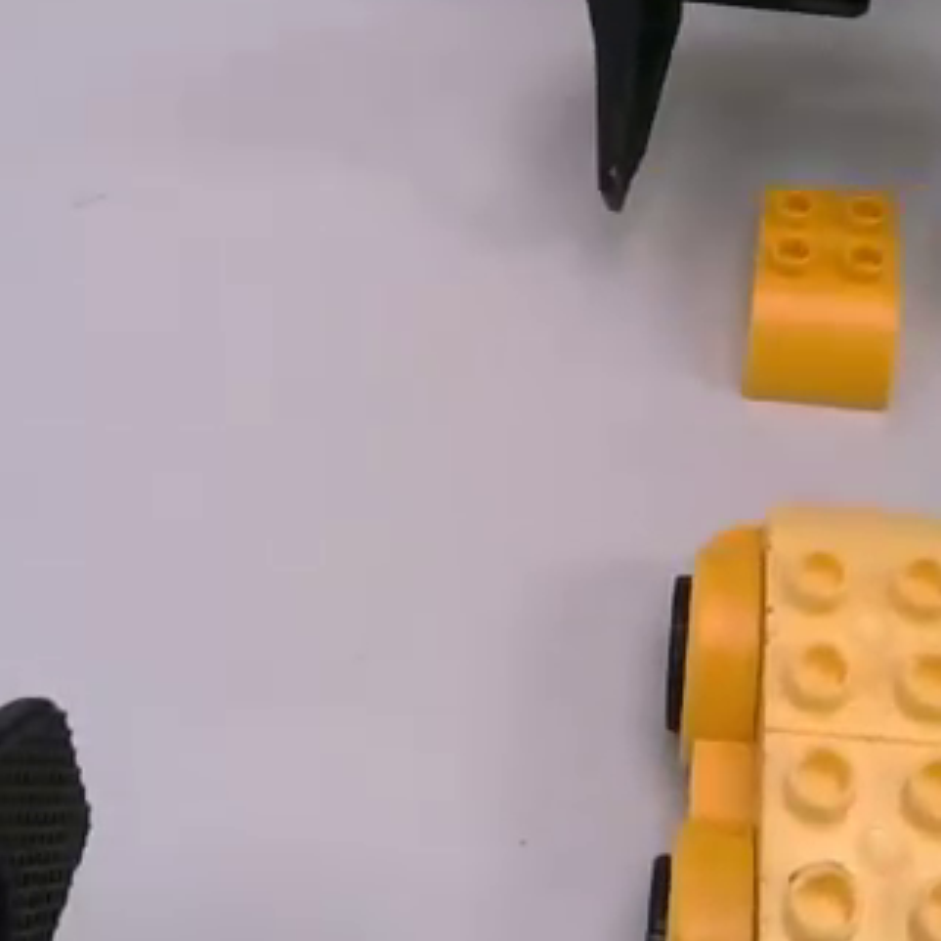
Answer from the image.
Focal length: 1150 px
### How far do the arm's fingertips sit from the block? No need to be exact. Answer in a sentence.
I'd put it at 16 centimetres.

